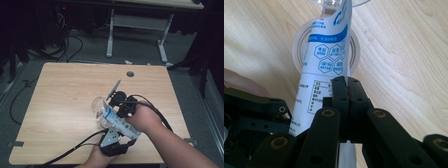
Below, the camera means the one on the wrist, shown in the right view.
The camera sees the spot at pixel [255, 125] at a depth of 13 cm.
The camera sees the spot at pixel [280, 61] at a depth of 26 cm.
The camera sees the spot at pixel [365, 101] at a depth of 8 cm.
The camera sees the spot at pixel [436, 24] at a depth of 28 cm.
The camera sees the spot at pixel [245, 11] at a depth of 24 cm.
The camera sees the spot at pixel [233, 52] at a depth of 25 cm.
